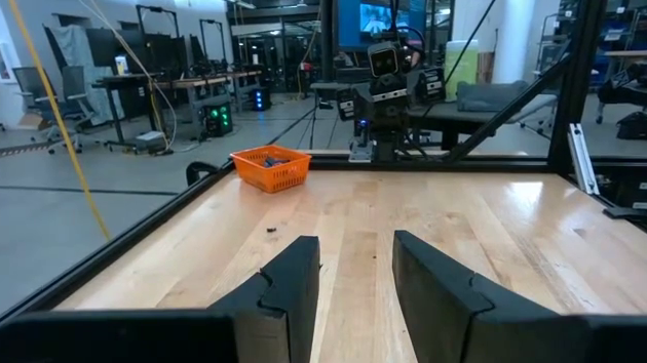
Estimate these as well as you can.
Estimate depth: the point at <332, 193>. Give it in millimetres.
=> The point at <332, 193> sits about 640 mm away.
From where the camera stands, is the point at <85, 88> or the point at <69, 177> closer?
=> Pretty sure it's the point at <69, 177>.
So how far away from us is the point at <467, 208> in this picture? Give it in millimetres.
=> The depth is 552 mm.
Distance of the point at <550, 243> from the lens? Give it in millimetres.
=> 440 mm, roughly.
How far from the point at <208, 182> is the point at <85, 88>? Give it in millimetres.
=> 4825 mm or so.
